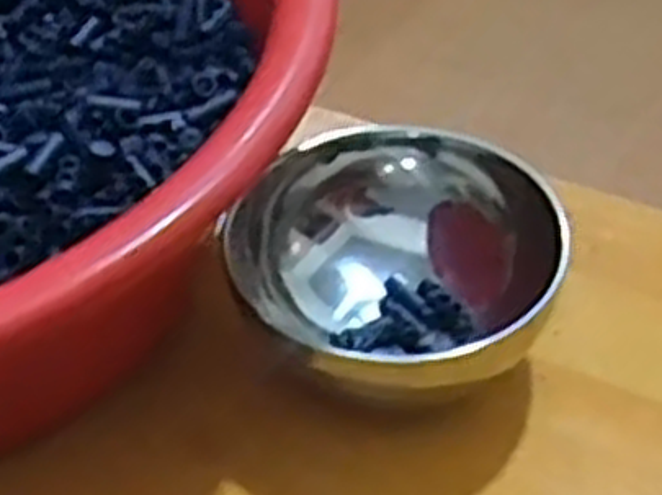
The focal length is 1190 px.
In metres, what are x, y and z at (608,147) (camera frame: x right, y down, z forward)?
(0.376, -0.134, 1.641)

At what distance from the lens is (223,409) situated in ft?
1.353

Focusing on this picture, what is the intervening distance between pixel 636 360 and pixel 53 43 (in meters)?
0.238

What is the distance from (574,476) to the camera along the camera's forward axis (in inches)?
15.21

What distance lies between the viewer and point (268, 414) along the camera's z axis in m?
0.411

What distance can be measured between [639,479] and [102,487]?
17.6 cm

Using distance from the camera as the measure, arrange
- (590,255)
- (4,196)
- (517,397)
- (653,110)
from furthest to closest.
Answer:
1. (653,110)
2. (590,255)
3. (517,397)
4. (4,196)

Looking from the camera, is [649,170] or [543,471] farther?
[649,170]

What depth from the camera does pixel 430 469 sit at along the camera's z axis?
0.397 m

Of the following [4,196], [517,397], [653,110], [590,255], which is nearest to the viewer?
[4,196]

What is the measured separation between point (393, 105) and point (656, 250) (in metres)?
1.287

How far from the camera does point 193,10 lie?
17.38 inches

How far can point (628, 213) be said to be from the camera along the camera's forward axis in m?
0.475

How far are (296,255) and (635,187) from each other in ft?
4.339

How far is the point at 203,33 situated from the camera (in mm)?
431

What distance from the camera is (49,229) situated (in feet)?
1.160

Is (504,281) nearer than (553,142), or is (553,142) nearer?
(504,281)

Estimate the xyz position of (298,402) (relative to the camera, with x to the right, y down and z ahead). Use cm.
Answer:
(-1.1, 5.4, 41.3)

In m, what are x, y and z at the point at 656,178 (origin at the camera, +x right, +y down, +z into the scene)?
(0.439, -0.092, 1.638)

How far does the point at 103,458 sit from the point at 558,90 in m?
1.332

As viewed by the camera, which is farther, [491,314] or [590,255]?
[590,255]

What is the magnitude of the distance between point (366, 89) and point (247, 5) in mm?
1335

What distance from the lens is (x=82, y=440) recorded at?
1.324 feet
